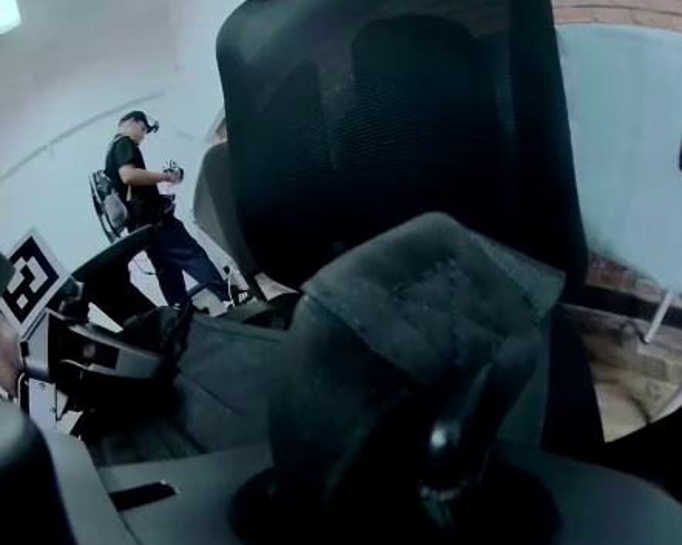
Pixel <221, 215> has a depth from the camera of 69.9 cm.
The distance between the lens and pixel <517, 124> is 14.0 cm.
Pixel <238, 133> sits 33.9 cm from the camera.
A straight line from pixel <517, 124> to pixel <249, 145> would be 33.4 cm long.
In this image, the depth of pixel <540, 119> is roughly 12.7 cm.
